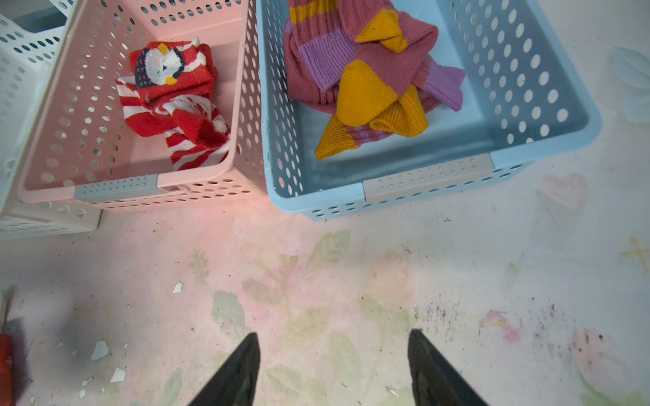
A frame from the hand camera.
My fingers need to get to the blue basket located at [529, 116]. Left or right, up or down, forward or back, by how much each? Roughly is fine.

right by 0.16 m, up by 0.07 m, forward by 0.13 m

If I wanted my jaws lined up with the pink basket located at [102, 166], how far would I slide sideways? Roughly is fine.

left by 0.27 m

